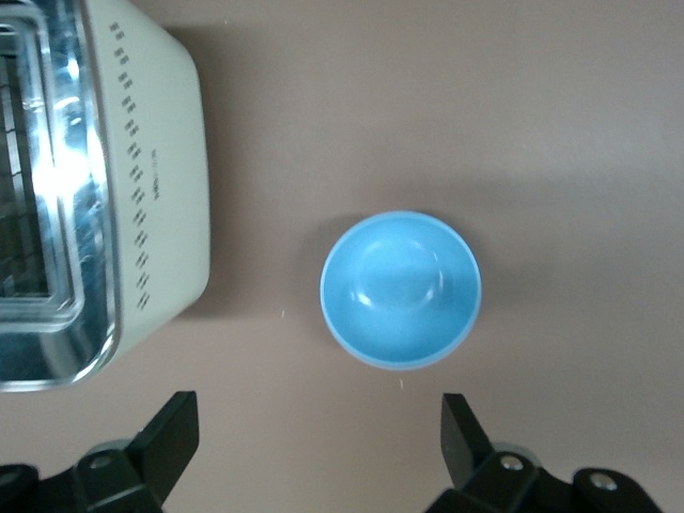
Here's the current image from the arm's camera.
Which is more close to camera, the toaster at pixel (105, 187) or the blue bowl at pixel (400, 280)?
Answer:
The toaster.
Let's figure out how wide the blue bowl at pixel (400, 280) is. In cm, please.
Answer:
13.7 centimetres.
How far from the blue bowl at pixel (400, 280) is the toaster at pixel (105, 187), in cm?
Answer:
24.9 centimetres.
